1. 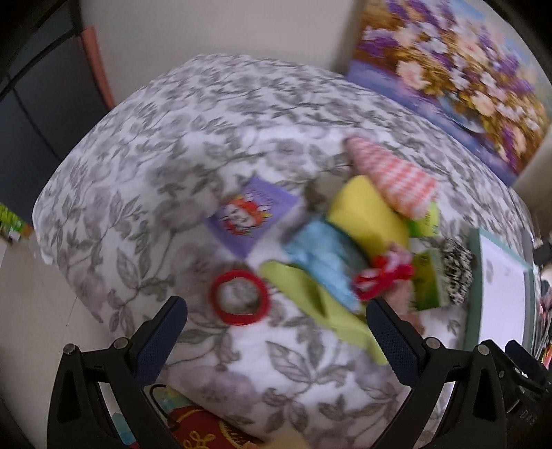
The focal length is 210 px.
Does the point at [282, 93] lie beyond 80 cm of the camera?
no
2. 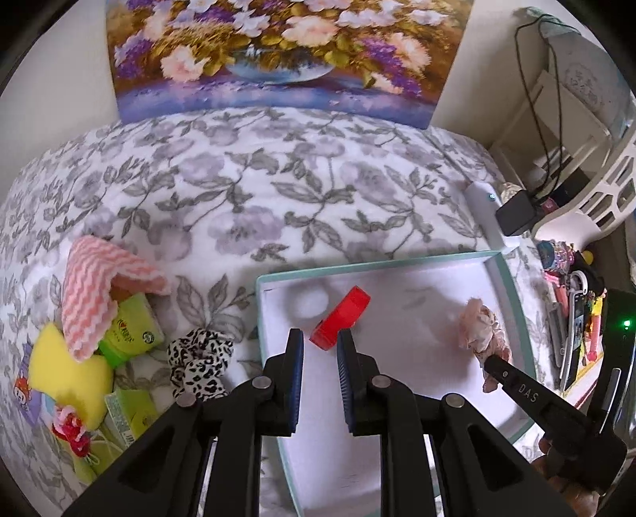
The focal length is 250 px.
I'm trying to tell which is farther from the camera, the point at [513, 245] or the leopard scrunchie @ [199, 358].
the point at [513, 245]
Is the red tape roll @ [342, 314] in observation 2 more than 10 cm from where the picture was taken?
yes
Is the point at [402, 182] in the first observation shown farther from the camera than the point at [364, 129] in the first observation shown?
no
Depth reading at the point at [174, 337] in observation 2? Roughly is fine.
19 cm
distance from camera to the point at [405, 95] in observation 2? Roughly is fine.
32 cm
